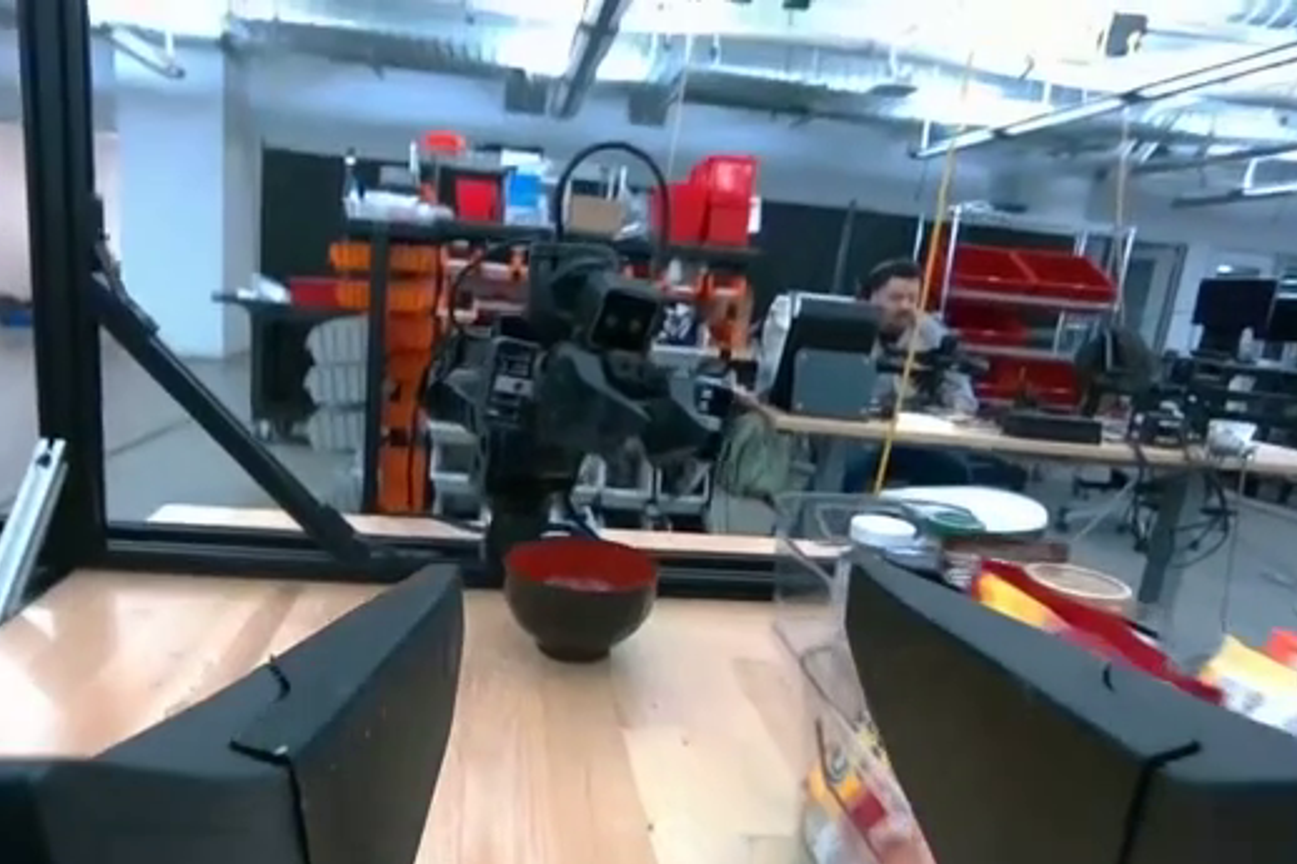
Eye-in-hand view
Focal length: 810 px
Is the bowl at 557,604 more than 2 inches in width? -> yes
